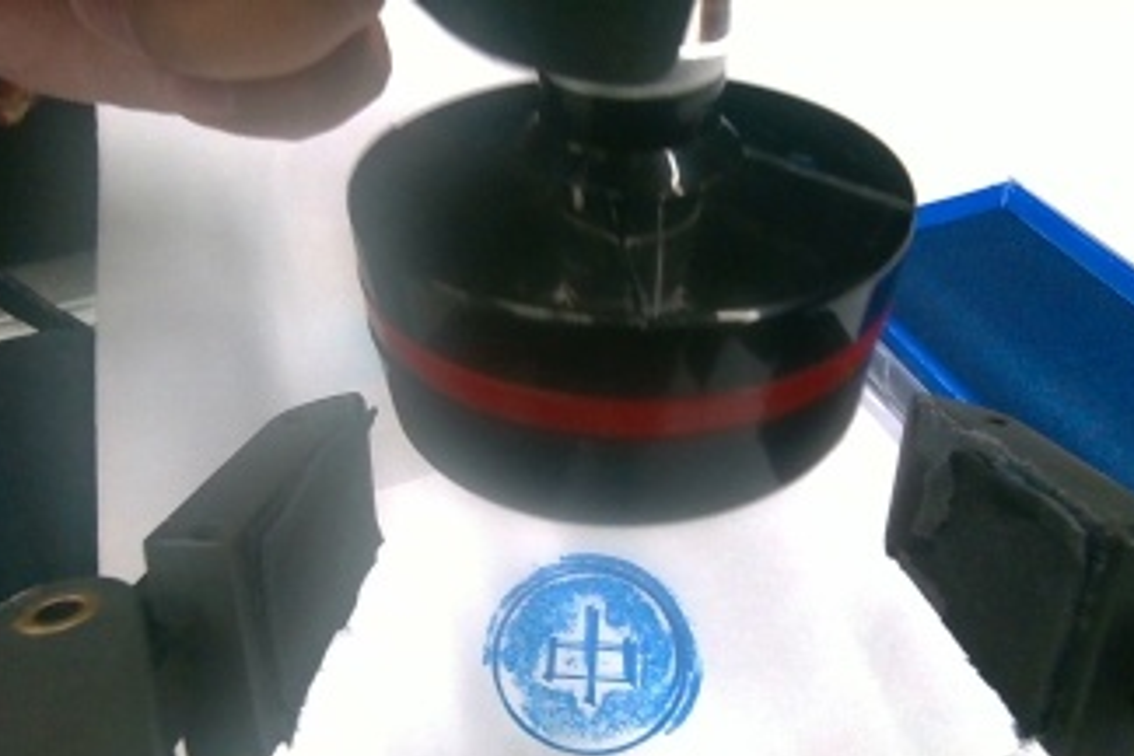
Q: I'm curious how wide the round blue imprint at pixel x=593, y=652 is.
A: 40 millimeters.
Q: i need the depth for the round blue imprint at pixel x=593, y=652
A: 156 millimeters.
